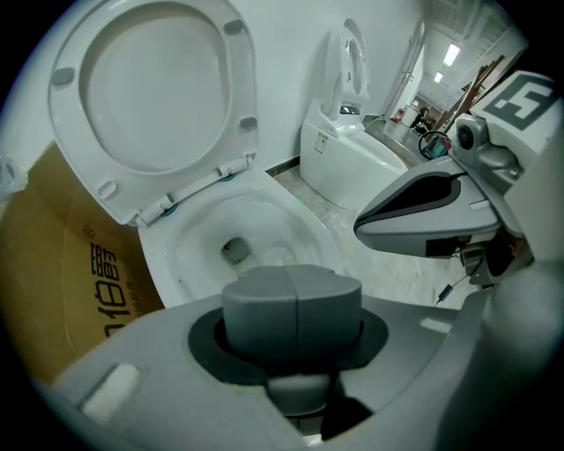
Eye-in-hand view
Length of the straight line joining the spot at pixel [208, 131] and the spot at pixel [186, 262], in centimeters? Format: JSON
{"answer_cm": 29}
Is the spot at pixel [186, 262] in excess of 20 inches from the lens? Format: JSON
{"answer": false}
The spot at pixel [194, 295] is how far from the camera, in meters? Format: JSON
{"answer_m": 0.23}
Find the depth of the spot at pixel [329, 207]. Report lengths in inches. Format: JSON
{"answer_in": 33}
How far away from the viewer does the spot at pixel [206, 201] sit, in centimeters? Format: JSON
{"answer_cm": 29}
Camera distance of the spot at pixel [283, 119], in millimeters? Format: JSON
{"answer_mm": 598}
